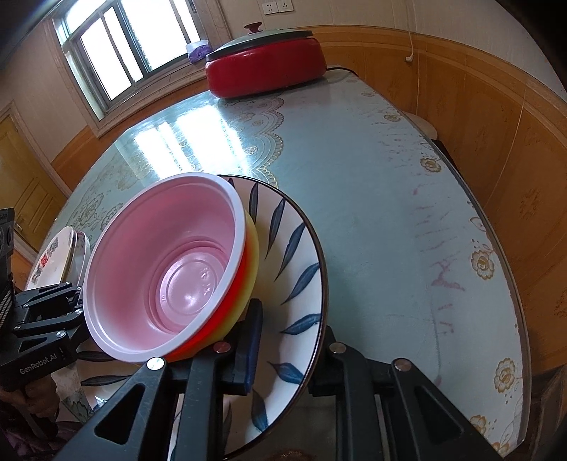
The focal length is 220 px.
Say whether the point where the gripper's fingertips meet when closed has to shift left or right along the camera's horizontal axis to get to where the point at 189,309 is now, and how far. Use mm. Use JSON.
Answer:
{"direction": "left", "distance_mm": 55}

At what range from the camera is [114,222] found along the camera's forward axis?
0.387 feet

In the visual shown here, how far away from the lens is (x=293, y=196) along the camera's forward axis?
200 mm

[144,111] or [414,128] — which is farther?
[144,111]

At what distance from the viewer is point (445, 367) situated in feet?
0.30

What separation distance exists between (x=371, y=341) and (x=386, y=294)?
3.3 centimetres

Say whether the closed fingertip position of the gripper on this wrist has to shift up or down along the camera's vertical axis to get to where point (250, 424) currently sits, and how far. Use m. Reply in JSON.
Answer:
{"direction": "down", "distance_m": 0.034}

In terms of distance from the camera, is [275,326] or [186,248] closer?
[275,326]

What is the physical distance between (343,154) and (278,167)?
0.247 feet

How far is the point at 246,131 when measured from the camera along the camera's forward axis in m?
0.31

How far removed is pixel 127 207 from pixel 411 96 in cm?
169.7

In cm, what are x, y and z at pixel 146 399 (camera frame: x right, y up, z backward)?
(-4.1, -4.7, -4.6)

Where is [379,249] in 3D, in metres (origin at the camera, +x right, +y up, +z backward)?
(0.074, -0.002, -0.150)

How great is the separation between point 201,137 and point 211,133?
2.0 cm

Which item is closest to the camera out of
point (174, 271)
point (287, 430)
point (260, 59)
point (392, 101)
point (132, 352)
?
point (132, 352)

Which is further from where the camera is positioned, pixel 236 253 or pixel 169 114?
pixel 169 114

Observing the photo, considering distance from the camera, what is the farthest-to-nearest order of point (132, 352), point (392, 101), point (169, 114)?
point (392, 101)
point (169, 114)
point (132, 352)

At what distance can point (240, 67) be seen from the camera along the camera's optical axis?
366mm

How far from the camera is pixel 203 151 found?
0.30 meters

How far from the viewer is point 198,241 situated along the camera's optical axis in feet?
0.46

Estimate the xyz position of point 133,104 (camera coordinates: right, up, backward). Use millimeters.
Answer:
(-1098, 1070, -1093)

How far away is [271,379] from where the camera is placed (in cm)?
7.8

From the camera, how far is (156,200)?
0.13 m

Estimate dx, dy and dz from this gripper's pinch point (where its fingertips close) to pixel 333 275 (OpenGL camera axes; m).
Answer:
(0.036, 0.017, -0.018)

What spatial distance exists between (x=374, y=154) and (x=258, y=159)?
0.446 feet

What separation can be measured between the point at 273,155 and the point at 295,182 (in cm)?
6.4

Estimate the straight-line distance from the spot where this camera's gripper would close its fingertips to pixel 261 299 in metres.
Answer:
0.03
